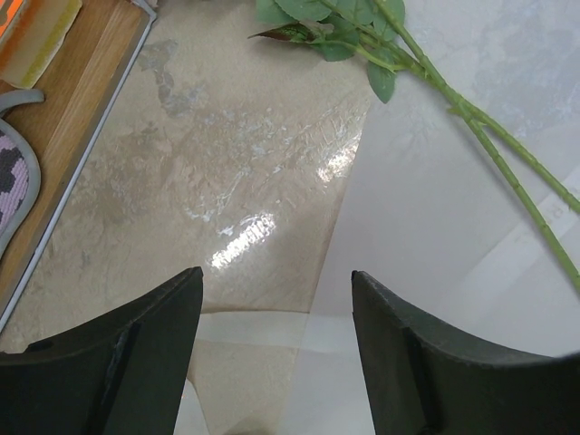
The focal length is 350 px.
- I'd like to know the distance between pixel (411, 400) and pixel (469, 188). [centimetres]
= 18.5
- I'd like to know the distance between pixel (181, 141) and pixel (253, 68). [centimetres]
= 7.0
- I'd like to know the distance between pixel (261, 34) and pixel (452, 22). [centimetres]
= 12.3
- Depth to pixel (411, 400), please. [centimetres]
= 7.7
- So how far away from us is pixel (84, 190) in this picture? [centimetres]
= 25.4
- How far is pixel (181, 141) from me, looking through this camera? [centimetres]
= 24.6
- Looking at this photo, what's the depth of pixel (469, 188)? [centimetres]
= 22.8
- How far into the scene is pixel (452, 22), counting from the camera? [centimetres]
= 22.5
